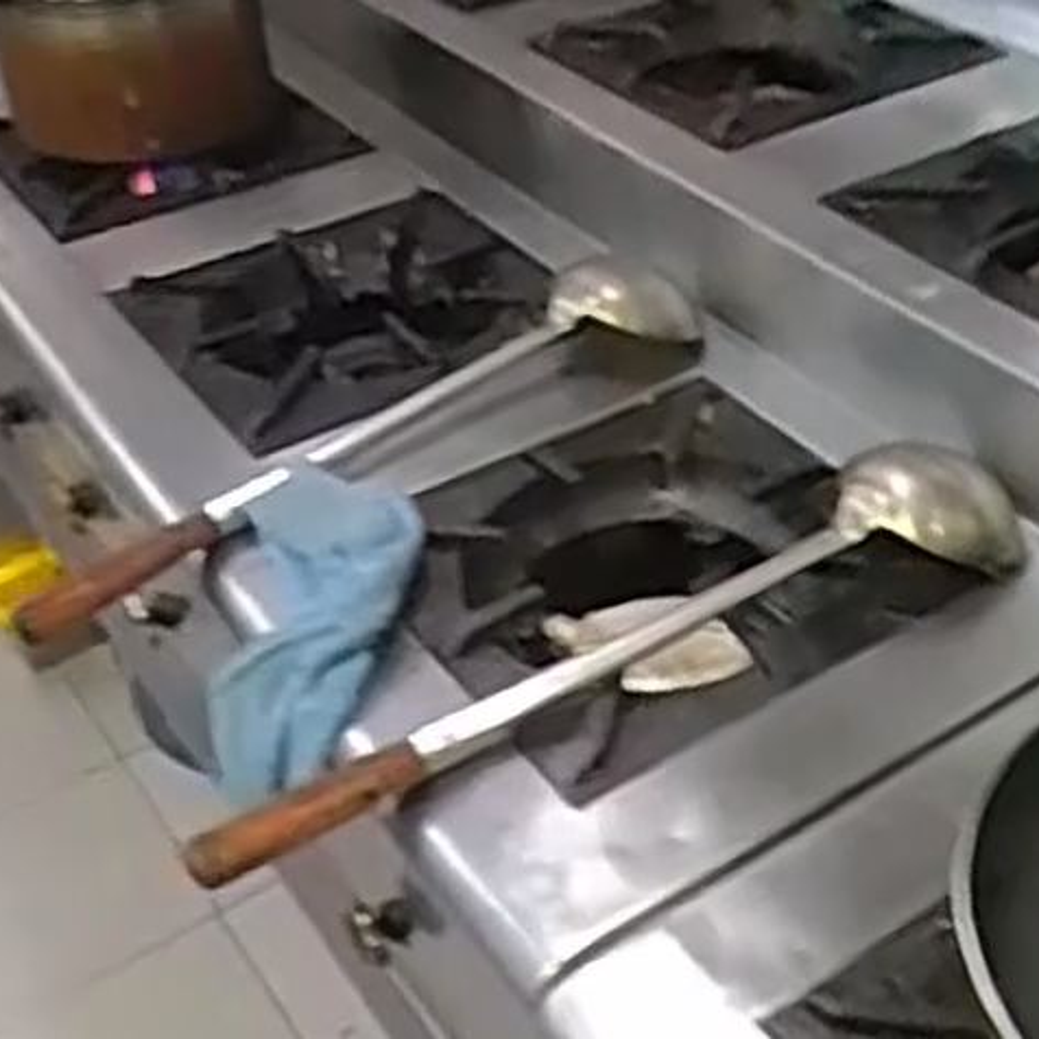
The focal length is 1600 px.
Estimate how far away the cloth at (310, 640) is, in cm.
96.5
